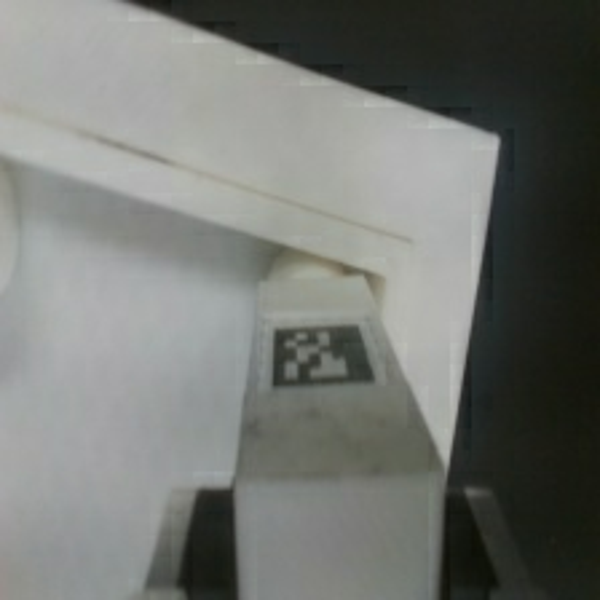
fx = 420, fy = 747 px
Input: I want to know how far the panel seen at <162, 295> is from pixel <437, 403>.
A. 5 cm
B. 9 cm
Output: B
Input: Which is the more faraway one, pixel <437, 403> or the panel seen at <162, 295>?
A. the panel seen at <162, 295>
B. pixel <437, 403>
Output: A
Input: What is the distance between the camera and pixel <440, 362>?
A. 5 cm
B. 13 cm
C. 8 cm
D. 3 cm
Output: B
Input: what depth is pixel <17, 392> at
A. 15 cm
B. 9 cm
Output: A
Input: Estimate the camera's range to pixel <539, 151>.
A. 7 cm
B. 15 cm
C. 3 cm
Output: B
